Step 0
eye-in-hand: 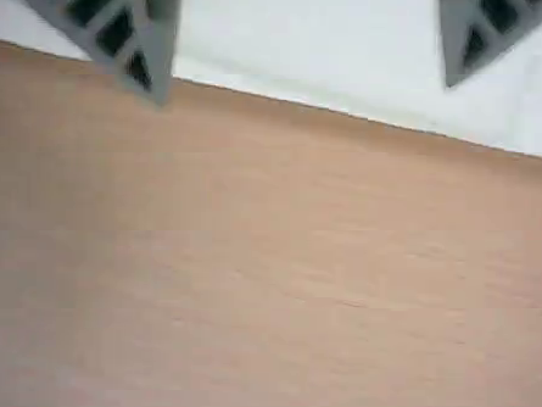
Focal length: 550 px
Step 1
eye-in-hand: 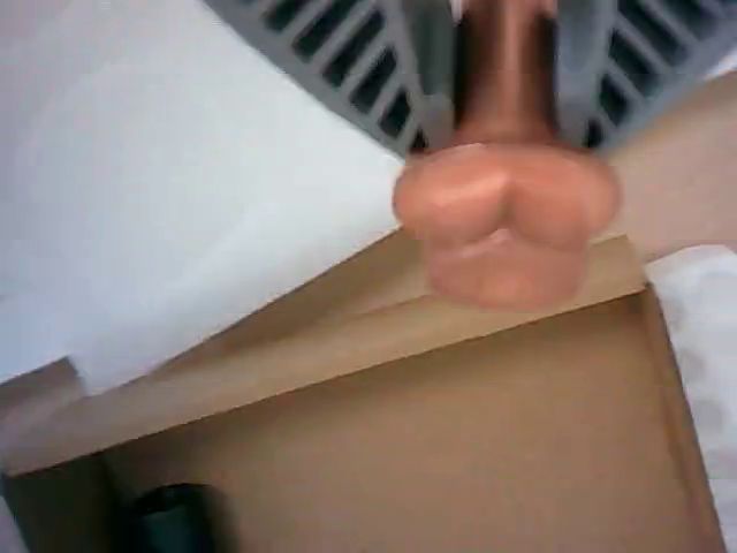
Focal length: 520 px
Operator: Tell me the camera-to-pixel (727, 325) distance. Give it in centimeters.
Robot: 26 cm, roughly.
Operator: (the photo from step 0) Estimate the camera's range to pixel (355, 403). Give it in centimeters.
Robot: I'd say 27 cm.
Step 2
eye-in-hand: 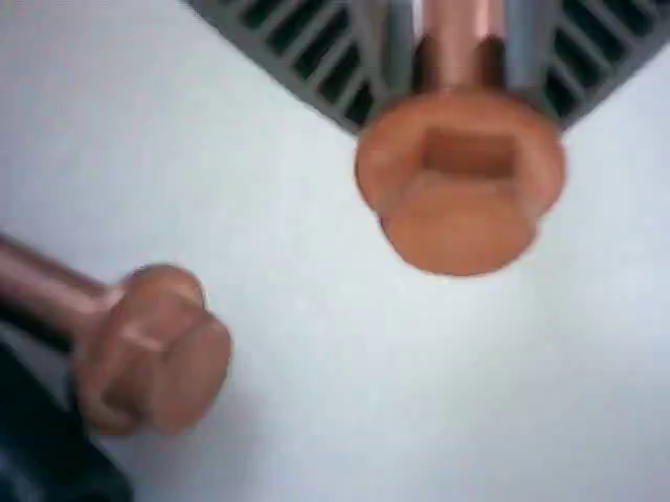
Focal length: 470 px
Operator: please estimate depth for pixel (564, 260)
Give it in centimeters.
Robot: The camera is 14 cm from pixel (564, 260).
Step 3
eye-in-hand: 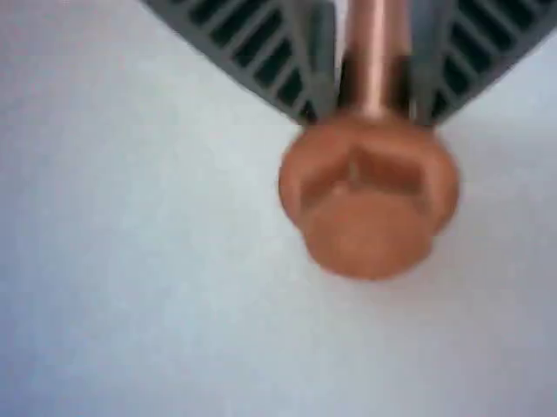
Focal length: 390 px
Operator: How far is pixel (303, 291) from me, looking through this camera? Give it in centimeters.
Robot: Roughly 16 cm from the viewpoint.
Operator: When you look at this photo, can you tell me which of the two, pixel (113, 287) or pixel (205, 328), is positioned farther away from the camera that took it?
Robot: That would be pixel (205, 328).
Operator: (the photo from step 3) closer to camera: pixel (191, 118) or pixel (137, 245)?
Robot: Pixel (191, 118) is the nearer one.
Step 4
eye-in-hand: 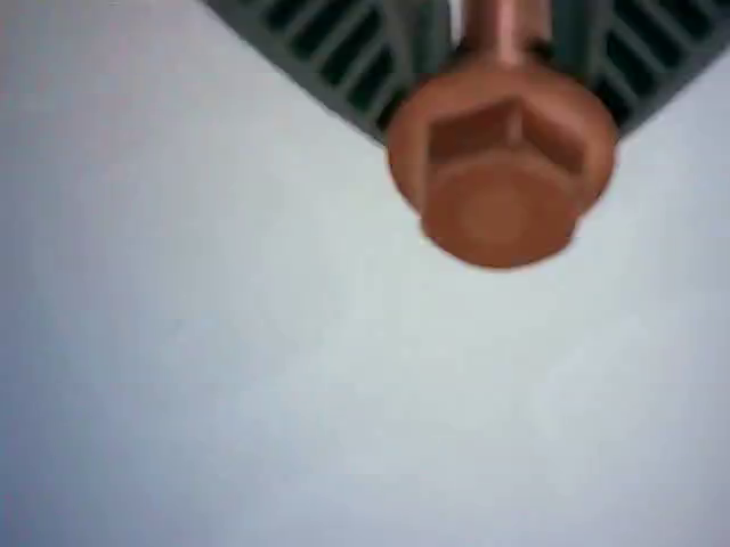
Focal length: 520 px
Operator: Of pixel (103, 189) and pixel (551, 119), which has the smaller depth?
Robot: The nearer one is pixel (551, 119).
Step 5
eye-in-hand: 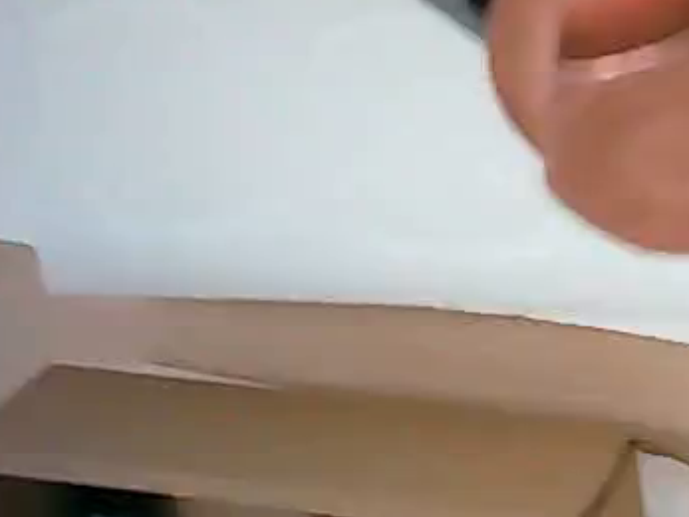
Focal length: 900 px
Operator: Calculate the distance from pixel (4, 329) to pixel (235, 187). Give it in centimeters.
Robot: Best guess: 9 cm.
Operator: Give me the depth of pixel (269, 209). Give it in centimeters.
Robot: I'd estimate 25 cm.
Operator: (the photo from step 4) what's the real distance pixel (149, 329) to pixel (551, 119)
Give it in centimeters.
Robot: About 20 cm.
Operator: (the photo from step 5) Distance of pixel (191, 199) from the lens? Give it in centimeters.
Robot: Estimated at 25 cm.
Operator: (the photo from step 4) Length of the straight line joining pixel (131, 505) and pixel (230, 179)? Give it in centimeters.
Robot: Roughly 18 cm in a straight line.
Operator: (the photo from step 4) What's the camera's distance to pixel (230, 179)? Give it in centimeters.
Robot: Depth: 20 cm.
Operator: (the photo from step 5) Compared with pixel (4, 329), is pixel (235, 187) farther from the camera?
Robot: no
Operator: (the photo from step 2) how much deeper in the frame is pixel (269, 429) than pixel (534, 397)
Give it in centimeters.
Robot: Pixel (269, 429) is 3 cm farther back.
